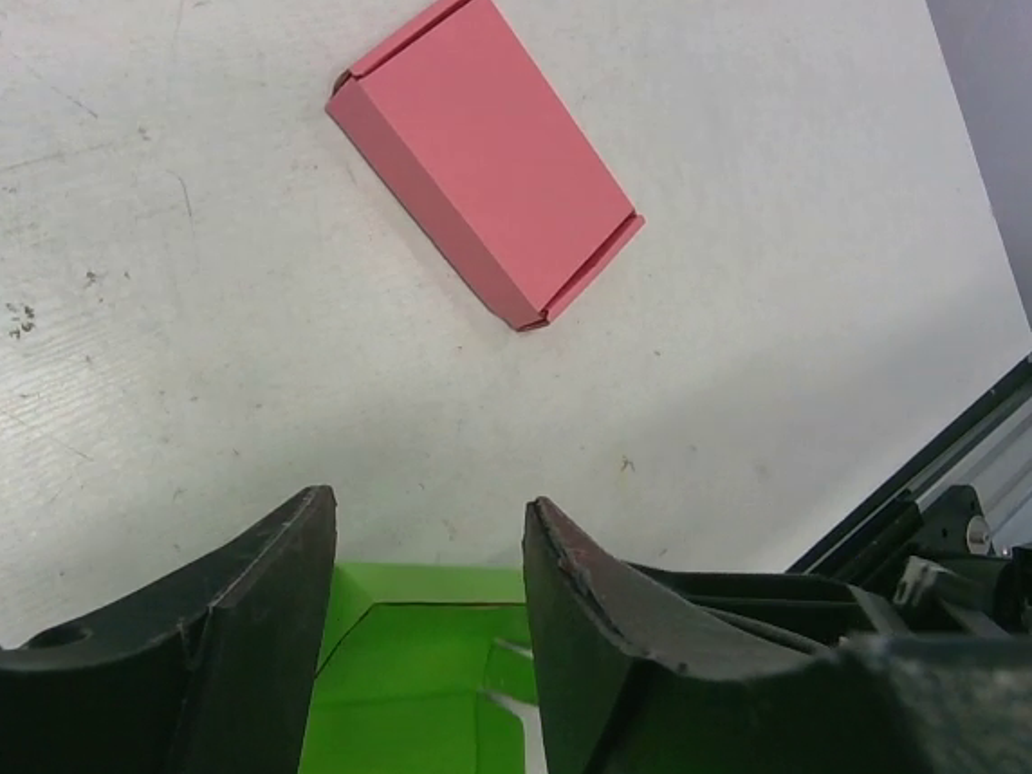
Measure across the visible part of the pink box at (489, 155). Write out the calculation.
Real size ≈ 12.9 cm
Opposite edges: (393, 37), (591, 280)
Size in the image = √((591 − 393)² + (280 − 37)²) = 313 px
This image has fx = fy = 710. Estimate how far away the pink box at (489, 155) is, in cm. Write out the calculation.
Depth = focal length × real size ÷ size in the image = 710 × 12.9 ÷ 313 = 29.3 cm
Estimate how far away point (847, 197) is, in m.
0.451
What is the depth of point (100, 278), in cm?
24.8
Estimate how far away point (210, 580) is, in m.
0.094
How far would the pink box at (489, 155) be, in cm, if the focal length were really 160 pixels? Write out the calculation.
Depth = focal length × real size ÷ size in the image = 160 × 12.9 ÷ 313 = 6.6 cm
